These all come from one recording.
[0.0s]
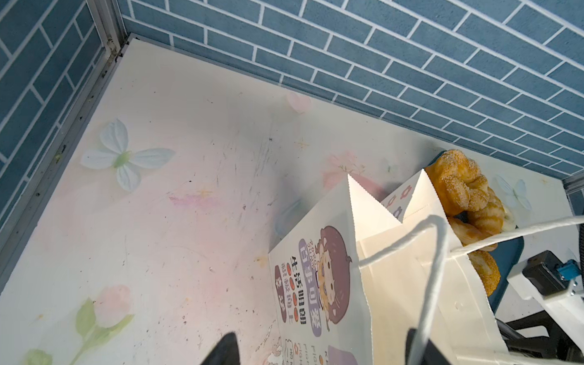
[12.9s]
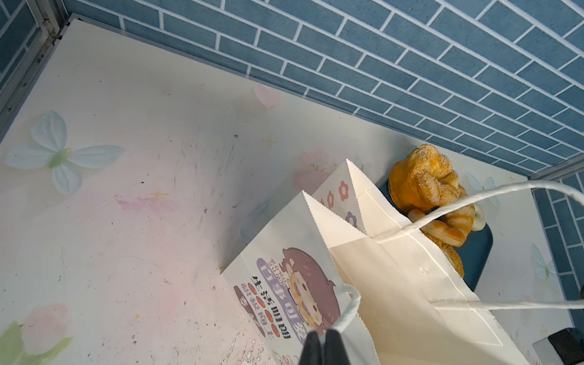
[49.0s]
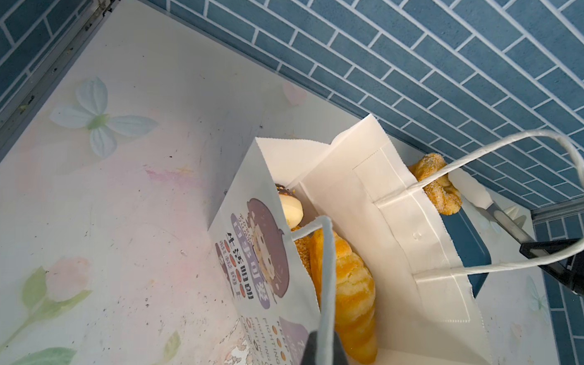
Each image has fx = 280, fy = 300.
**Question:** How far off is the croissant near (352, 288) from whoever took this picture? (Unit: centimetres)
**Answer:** Approximately 27 cm.

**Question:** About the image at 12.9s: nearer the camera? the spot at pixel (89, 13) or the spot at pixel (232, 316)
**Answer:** The spot at pixel (232, 316) is nearer the lens.

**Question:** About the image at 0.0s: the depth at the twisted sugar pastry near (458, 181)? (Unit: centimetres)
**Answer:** Close to 49 cm.

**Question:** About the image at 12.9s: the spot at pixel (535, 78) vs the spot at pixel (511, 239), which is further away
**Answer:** The spot at pixel (511, 239), I'd say.

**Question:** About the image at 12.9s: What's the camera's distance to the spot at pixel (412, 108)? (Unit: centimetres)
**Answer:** Close to 62 cm.

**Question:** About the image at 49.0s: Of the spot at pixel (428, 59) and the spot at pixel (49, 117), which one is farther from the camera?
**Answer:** I'd go with the spot at pixel (428, 59).

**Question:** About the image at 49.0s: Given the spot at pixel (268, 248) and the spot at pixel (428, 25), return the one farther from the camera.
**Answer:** It's the spot at pixel (428, 25).

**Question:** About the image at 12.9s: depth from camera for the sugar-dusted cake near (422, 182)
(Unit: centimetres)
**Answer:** Maybe 46 cm.

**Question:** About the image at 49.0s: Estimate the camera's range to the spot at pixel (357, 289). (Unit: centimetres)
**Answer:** 27 cm or so.

